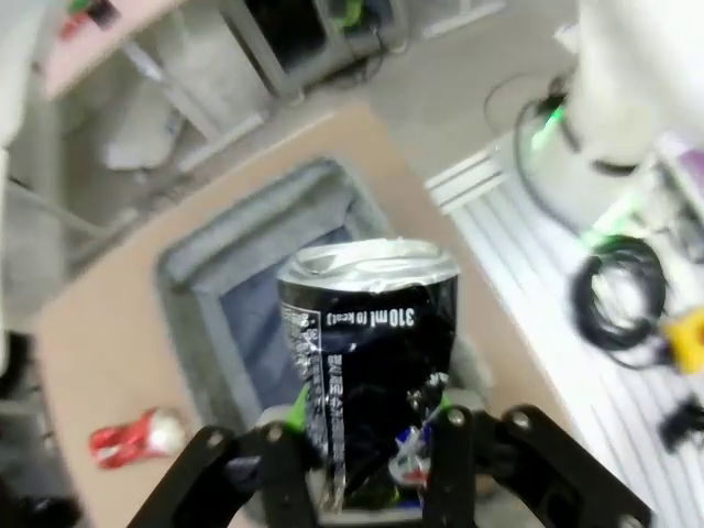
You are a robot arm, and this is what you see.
- Quick one: depth of the dark can at x=369, y=352, in mm?
= 101
- Range to the surface at x=240, y=330, in mm?
= 402
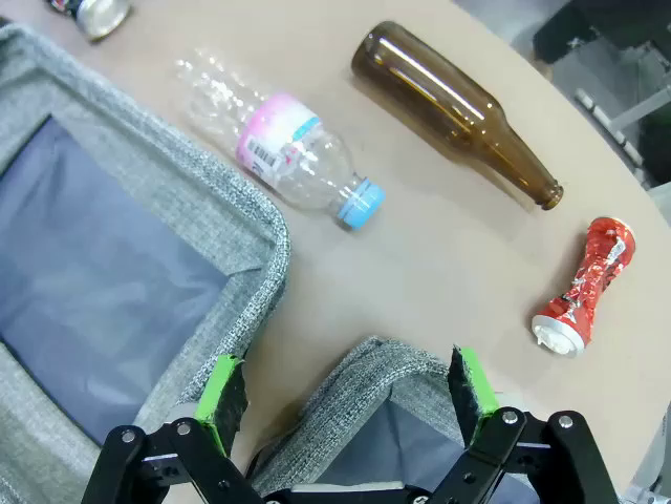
- Quick one: depth of the surface at x=94, y=159, in mm?
= 242
- Range to the blue-capped bottle at x=283, y=147, in mm?
= 222
